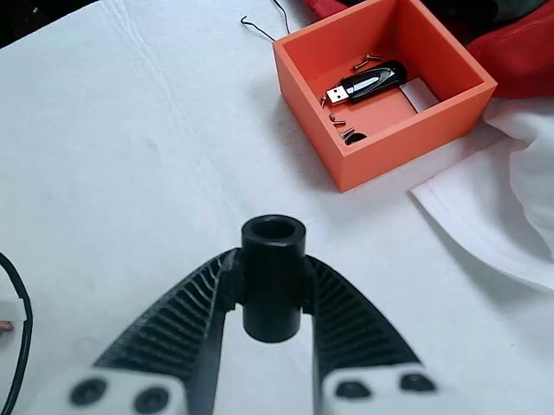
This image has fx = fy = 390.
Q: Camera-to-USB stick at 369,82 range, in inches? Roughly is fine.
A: 11 in
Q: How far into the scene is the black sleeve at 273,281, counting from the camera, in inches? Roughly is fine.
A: 5 in
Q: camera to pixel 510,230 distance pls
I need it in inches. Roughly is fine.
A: 9 in
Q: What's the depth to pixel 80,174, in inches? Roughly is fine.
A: 12 in
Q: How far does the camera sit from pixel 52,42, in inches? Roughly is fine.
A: 14 in
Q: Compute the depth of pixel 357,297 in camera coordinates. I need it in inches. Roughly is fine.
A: 4 in
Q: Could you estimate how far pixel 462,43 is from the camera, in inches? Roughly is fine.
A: 11 in
